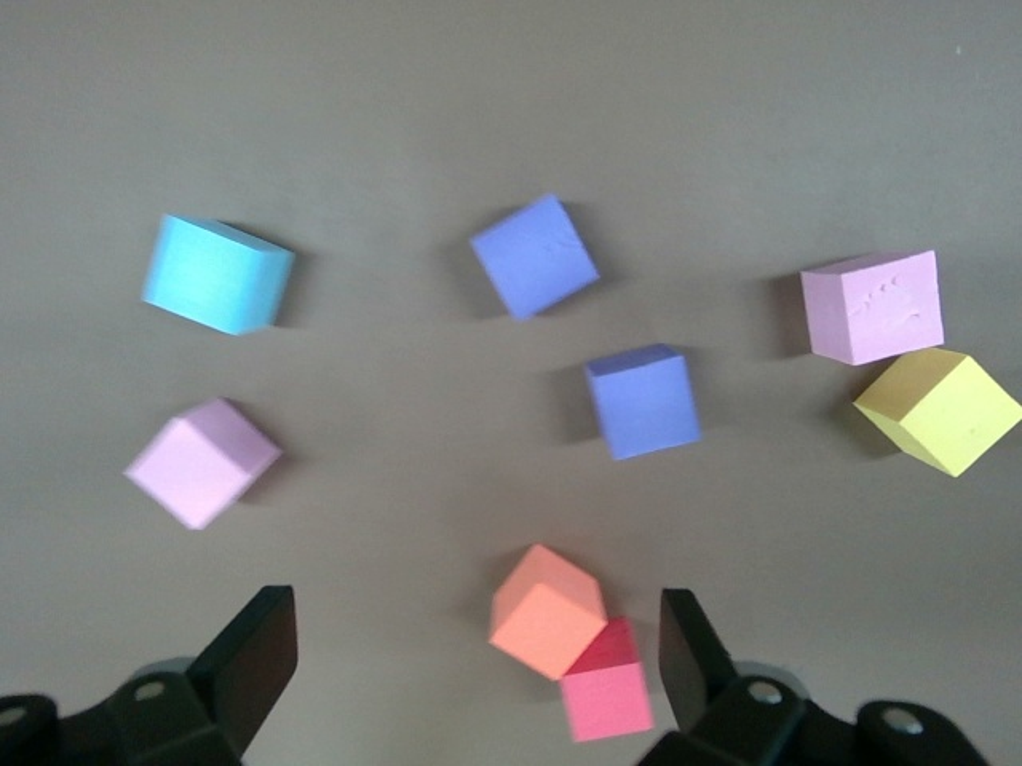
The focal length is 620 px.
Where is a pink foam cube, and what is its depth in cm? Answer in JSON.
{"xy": [208, 455], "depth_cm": 42.5}
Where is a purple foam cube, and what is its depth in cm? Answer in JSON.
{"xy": [534, 256], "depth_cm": 39.3}
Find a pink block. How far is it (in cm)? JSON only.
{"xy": [871, 304], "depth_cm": 39.9}
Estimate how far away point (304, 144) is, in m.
0.44
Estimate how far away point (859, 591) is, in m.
0.51
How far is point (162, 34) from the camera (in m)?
0.42
